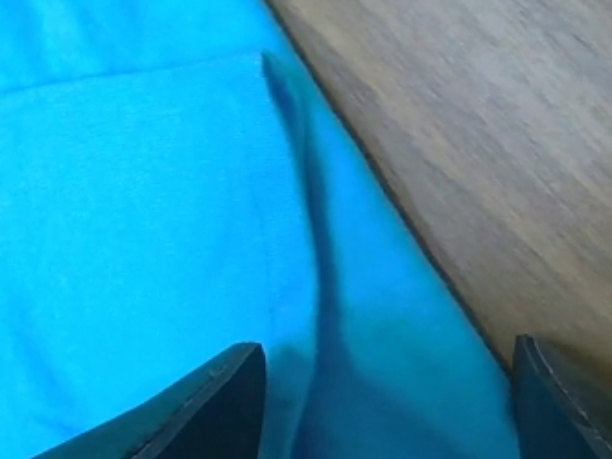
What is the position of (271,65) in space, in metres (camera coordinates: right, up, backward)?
(-0.007, 0.035, -0.161)

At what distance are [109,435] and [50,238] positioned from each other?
0.333 ft

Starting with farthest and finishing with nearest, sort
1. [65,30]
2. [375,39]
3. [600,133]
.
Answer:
1. [65,30]
2. [375,39]
3. [600,133]

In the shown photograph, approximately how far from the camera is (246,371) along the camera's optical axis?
0.442ft

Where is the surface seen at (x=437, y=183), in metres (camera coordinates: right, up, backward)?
(0.028, 0.010, -0.152)

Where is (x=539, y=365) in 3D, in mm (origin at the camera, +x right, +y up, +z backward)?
(41, -24, -122)

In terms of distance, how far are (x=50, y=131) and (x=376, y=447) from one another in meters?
0.11

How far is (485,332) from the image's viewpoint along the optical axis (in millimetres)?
149

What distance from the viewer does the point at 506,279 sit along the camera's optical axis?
146mm

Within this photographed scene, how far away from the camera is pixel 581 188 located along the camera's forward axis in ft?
0.45

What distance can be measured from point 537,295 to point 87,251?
0.11 meters

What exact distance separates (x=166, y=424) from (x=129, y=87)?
0.10m

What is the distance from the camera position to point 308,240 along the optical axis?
0.16 metres

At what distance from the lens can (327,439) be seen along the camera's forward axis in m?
0.16

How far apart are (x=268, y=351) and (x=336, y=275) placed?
24 mm

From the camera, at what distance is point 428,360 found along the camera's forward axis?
0.488 ft

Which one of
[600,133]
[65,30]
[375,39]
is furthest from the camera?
[65,30]

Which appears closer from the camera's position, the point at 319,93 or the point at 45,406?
the point at 319,93

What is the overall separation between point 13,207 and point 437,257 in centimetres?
10.9

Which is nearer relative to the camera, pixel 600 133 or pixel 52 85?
pixel 600 133

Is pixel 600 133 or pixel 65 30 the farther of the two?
pixel 65 30

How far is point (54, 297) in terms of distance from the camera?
0.628 feet

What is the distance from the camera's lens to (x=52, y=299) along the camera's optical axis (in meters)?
0.19
